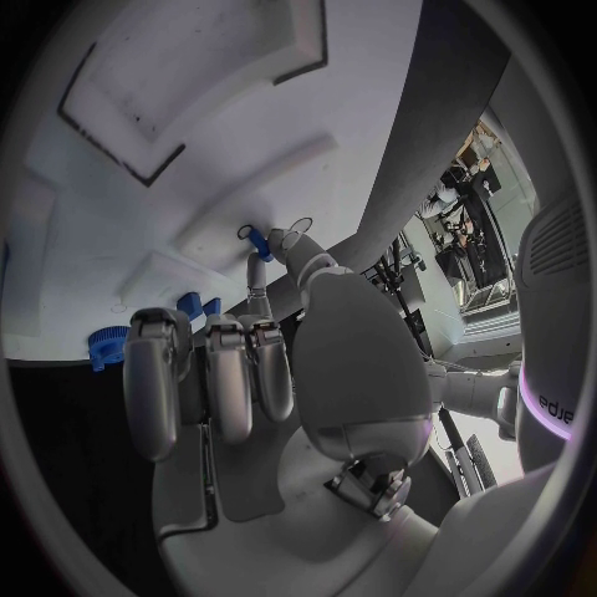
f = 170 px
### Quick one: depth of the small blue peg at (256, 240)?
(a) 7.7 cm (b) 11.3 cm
(b) 11.3 cm

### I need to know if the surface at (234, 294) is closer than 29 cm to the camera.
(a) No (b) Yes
(b) Yes

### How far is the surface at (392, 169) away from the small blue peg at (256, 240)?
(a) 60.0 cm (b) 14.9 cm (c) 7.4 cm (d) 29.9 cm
(b) 14.9 cm

